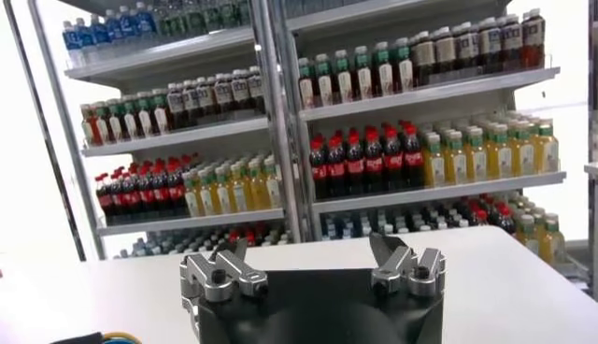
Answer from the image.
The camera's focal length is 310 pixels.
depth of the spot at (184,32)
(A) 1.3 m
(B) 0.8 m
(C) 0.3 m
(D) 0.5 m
A
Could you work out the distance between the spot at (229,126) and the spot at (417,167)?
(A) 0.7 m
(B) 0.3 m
A
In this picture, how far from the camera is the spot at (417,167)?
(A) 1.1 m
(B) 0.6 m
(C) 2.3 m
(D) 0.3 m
A
